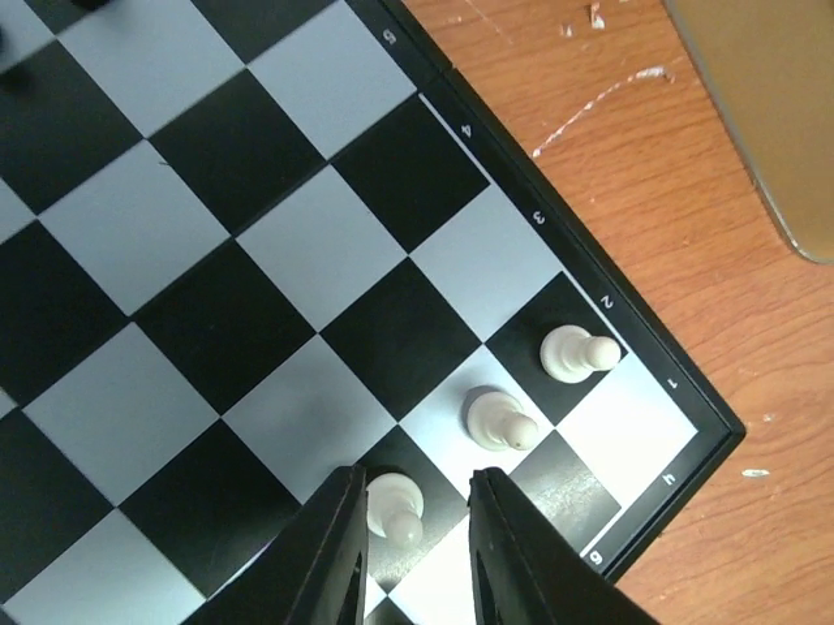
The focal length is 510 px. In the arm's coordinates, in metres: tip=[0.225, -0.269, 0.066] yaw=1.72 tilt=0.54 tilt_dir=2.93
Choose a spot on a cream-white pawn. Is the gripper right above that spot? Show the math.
Cream-white pawn: pixel (499, 426)
Where the gripper would land: (389, 457)
Offset right in the picture ≈ 0.025 m
Offset up in the picture ≈ 0.009 m
Picture right, in the arm's axes = (cos(yaw), sin(yaw)) = (cos(1.72), sin(1.72)) = (-0.149, 0.989)
Picture up, in the arm's axes = (-sin(yaw), cos(yaw)) = (-0.989, -0.149)
Move = offset right · picture right + offset up · picture up = 0.025 · (-0.149, 0.989) + 0.009 · (-0.989, -0.149) = (-0.013, 0.023) m
Target = tip + move = (0.225, -0.269) + (-0.013, 0.023) = (0.212, -0.246) m
Length of the move = √((-0.013)² + 0.023²) = 0.026 m
Lined up (within 0.02 m)? 0.026 ≥ 0.02, so no
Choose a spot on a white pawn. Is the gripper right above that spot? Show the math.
White pawn: pixel (571, 354)
Where the gripper would land: (389, 457)
Offset right in the picture ≈ 0.046 m
Offset up in the picture ≈ 0.026 m
Picture right, in the arm's axes = (cos(yaw), sin(yaw)) = (cos(1.72), sin(1.72)) = (-0.149, 0.989)
Picture up, in the arm's axes = (-sin(yaw), cos(yaw)) = (-0.989, -0.149)
Move = offset right · picture right + offset up · picture up = 0.046 · (-0.149, 0.989) + 0.026 · (-0.989, -0.149) = (-0.033, 0.042) m
Target = tip + move = (0.225, -0.269) + (-0.033, 0.042) = (0.192, -0.227) m
Length of the move = √((-0.033)² + 0.042²) = 0.053 m
Lined up (within 0.02 m)? 0.053 ≥ 0.02, so no
